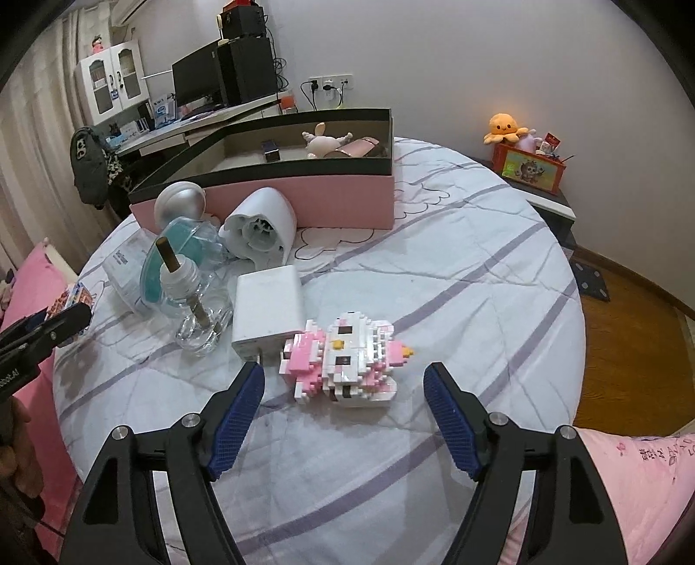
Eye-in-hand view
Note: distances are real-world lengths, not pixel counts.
Q: What's the distance between the point at <294, 450> and the point at <193, 300>? Roughly is fine.
A: 10 cm
Q: Tell me the distance from the viewpoint to the point at <378, 310>. Roughly is fine.
A: 15 cm
Q: How far is the point at <468, 369> from me, looking through this camera? Roughly is fine.
A: 12 cm
Q: Quick check: how far is the point at <378, 310> from the point at <567, 294>? Roughly is fine.
A: 15 cm
Q: What is the distance between the camera and the point at <567, 294>? Roughly is fine.
A: 15 cm
Q: Is the point at <193, 300> located more distant from the camera compared to the point at <465, 461>?
A: Yes
